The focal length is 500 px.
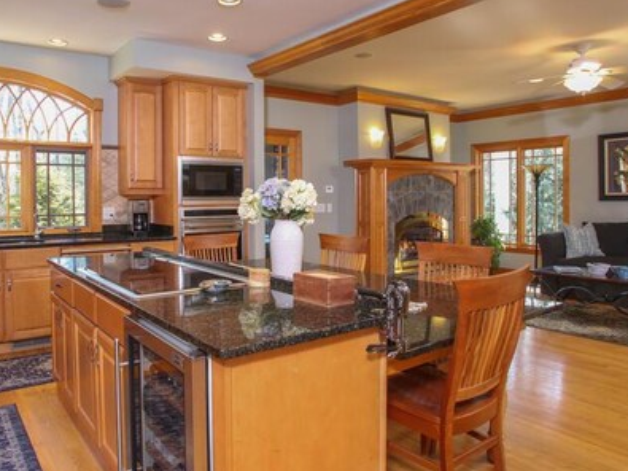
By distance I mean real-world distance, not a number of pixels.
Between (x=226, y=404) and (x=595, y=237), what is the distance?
6.54 metres

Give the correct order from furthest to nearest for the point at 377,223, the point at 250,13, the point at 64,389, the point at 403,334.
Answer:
the point at 377,223
the point at 250,13
the point at 64,389
the point at 403,334

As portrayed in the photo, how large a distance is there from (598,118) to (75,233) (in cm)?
678

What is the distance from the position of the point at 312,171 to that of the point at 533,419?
13.5 ft

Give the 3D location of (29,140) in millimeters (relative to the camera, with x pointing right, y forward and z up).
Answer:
(-2618, 4372, 869)

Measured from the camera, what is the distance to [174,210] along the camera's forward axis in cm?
459

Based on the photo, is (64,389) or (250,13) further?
(250,13)

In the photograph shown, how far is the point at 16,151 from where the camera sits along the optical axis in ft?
14.3

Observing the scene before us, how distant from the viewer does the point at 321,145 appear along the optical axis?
6.61m

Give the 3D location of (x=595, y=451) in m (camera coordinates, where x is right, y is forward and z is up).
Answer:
(1.40, 2.73, -1.07)

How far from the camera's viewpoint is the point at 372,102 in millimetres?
6686

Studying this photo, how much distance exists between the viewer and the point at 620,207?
22.8ft

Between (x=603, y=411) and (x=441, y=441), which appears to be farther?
(x=603, y=411)

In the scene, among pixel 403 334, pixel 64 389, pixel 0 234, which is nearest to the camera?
pixel 403 334

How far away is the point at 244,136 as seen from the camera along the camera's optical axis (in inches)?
193

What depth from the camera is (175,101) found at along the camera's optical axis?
4.52 metres

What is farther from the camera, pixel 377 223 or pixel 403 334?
pixel 377 223

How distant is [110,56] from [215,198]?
1741mm

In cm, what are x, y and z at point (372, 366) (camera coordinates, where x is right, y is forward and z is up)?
(18, 168, -42)

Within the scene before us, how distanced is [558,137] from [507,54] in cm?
281

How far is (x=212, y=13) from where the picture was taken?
11.9 ft

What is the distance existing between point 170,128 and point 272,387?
3.67m

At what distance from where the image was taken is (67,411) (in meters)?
2.91
